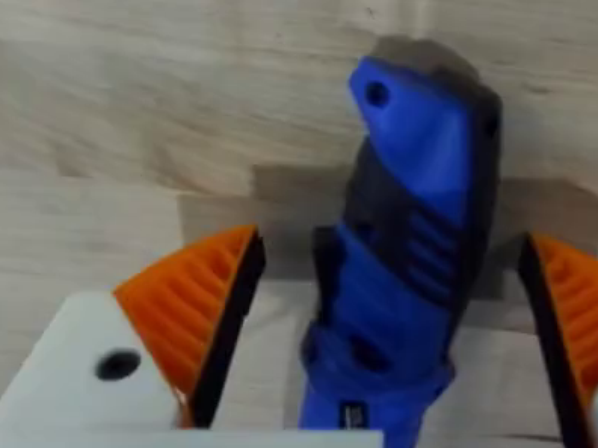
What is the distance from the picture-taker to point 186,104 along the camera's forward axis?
194mm

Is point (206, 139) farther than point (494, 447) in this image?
No

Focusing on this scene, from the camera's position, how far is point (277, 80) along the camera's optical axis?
0.607ft

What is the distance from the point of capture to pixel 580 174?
180mm

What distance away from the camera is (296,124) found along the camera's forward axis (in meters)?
0.190

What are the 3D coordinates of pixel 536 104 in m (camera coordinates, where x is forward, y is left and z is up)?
(0.173, -0.078, 0.039)

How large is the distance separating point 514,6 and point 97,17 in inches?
5.17

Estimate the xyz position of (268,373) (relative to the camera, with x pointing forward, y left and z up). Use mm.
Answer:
(240, 13, -64)

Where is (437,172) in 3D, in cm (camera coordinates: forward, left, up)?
(15.1, -3.9, 1.4)

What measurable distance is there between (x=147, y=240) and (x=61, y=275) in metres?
0.041

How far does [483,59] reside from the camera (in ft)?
0.558

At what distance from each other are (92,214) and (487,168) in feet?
0.479

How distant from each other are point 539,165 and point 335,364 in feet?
0.328

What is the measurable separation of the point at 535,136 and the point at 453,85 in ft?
0.107

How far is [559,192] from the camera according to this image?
0.604ft

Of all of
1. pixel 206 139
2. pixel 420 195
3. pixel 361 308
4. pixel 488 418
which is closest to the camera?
pixel 420 195

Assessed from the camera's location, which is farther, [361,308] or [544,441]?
[544,441]

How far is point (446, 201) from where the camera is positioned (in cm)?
15.3

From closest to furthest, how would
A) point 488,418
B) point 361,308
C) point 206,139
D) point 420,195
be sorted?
point 420,195
point 361,308
point 206,139
point 488,418

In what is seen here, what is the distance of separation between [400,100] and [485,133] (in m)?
0.027

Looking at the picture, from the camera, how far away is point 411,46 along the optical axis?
6.78 inches

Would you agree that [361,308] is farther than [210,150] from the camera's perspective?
No

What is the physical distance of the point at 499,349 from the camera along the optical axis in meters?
0.216
